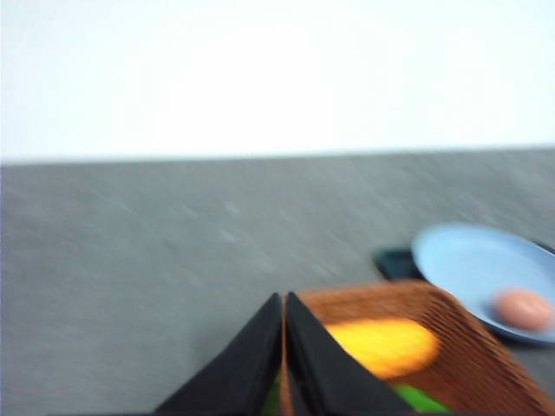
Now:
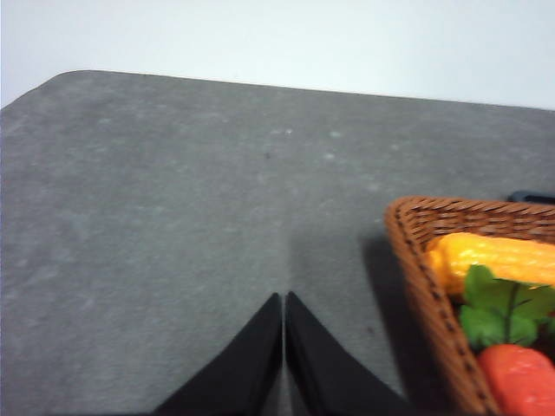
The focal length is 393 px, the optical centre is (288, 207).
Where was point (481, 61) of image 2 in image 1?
[355, 120]
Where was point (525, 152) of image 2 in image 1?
[393, 204]
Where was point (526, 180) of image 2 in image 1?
[392, 235]
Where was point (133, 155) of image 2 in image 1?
[38, 270]
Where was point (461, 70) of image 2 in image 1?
[340, 129]
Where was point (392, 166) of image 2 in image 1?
[283, 239]
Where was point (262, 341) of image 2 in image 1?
on the gripper
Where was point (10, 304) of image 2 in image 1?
out of view
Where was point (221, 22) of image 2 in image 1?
[115, 108]
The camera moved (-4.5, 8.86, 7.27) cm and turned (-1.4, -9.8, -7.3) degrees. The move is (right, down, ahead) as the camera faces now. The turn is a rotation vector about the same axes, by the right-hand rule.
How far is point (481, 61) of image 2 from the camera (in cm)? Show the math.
Same point in image 1: (355, 120)
Lens distortion: small
Without the rotation = (355, 120) rotated by (1.4, 9.8, 7.3) degrees = (439, 120)
Shift in y = 120 - 61 = 59 px
Pixels from centre = 120 - 207 = -87 px
Depth = (focal length * move down - pixels from centre * move ahead) / shift = (393 * 8.86 - (-87) * 7.27) / 59 = (3481.98 - (-632.49)) / 59 = 4114.47 / 59 = 69.7 cm
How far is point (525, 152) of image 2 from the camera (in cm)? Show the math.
Same point in image 1: (393, 204)
Lens distortion: small
Without the rotation = (393, 204) rotated by (1.4, 9.8, 7.3) degrees = (469, 213)
Shift in y = 213 - 152 = 61 px
Pixels from centre = 213 - 207 = 6 px
Depth = (focal length * move down - pixels from centre * move ahead) / shift = (393 * 8.86 - 6 * 7.27) / 61 = (3481.98 - 43.62) / 61 = 3438.36 / 61 = 56.4 cm
